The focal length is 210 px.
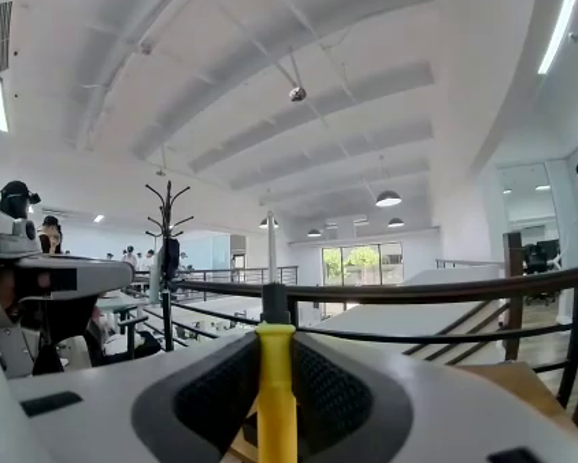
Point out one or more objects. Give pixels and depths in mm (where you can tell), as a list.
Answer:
- railing (422, 293): 793 mm
- yellow handle (277, 413)

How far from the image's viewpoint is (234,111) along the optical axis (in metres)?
3.544

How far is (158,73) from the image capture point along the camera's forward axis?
2281 millimetres

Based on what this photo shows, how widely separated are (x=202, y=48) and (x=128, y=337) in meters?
3.423

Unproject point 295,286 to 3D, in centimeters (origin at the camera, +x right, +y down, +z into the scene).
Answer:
(3.6, 30.8, 112.3)

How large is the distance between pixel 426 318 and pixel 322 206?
17.578ft

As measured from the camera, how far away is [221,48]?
85.36 inches

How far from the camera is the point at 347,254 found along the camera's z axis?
6.702m

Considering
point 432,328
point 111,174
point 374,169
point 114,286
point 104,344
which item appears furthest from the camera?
point 374,169

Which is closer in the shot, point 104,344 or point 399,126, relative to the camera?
point 104,344

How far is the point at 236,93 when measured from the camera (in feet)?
9.911

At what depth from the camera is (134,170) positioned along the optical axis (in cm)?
430.3

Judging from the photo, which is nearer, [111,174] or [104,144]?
[104,144]

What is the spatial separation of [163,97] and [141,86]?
0.420 metres

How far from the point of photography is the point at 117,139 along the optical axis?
3.371 meters

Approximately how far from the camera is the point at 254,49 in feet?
7.392

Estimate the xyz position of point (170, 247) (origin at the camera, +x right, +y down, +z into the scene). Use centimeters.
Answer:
(-82.4, 10.9, 130.6)

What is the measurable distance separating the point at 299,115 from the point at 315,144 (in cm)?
108.9
